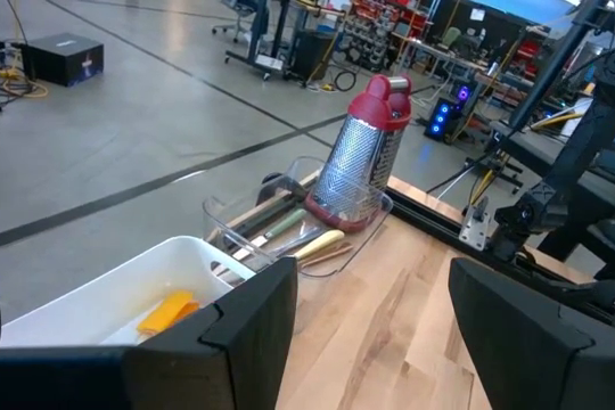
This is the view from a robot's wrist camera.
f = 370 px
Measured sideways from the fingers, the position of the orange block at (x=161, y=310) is 7.9 inches left.
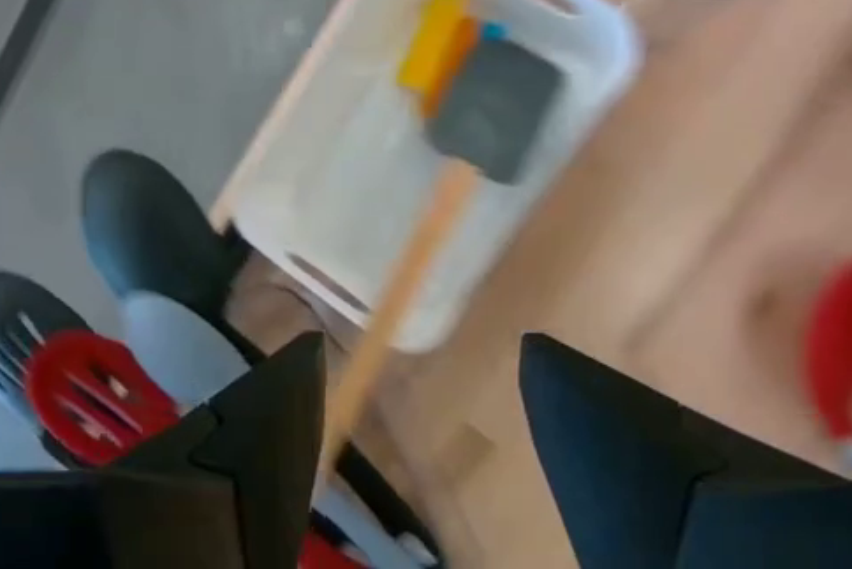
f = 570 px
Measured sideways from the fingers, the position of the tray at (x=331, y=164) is 1.5 inches left.
